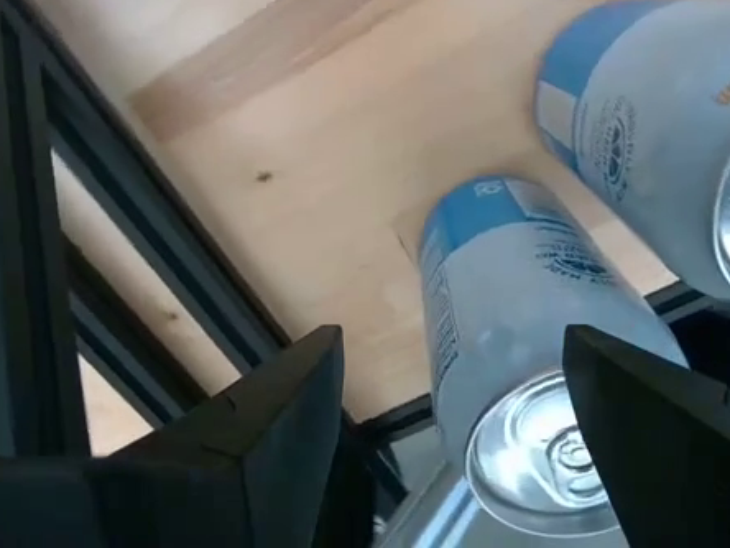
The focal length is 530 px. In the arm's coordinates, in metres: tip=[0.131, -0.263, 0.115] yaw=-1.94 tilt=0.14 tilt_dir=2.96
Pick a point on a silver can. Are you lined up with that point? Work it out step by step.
Silver can: pixel (522, 400)
Spot straight below the gripper: (418, 157)
Error right in the image ~ 0.018 m
Error up in the image ~ -0.018 m
Image right, in the arm's axes = (cos(yaw), sin(yaw)) = (cos(-1.94), sin(-1.94)) = (-0.361, -0.933)
Image up, in the arm's axes = (-sin(yaw), cos(yaw)) = (0.933, -0.361)
Move = error right * image right + error up * image up = 0.018 * (-0.361, -0.933) + (-0.018) * (0.933, -0.361) = (-0.023, -0.010) m
Goal = tip + move = (0.131, -0.263) + (-0.023, -0.010) = (0.108, -0.273) m
Length of the move = sqrt((-0.023)**2 + (-0.010)**2) = 0.025 m
Lined up (within 0.02 m)? 0.025 >= 0.02, so no
